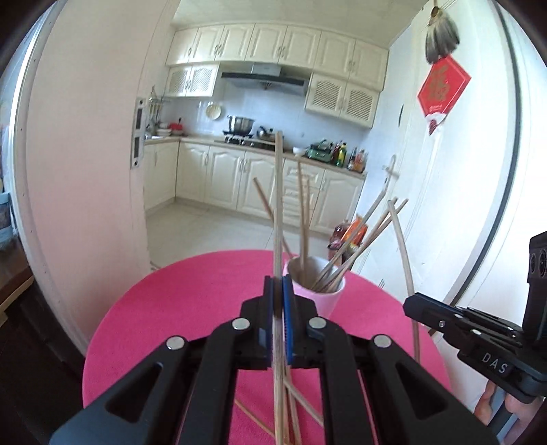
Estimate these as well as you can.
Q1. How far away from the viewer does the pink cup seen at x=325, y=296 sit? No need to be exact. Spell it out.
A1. Twenty-one centimetres.

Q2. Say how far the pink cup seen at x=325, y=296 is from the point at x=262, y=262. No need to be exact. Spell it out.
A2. Twenty-two centimetres.

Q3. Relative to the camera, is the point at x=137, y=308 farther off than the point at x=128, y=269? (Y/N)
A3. N.

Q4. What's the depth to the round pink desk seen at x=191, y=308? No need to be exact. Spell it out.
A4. Twenty-seven centimetres.

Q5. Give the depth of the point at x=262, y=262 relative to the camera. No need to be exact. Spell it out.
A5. Forty-two centimetres.

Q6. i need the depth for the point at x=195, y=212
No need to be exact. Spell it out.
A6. Two hundred twenty-two centimetres.

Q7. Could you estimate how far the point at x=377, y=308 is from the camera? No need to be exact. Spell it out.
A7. Thirty-five centimetres.

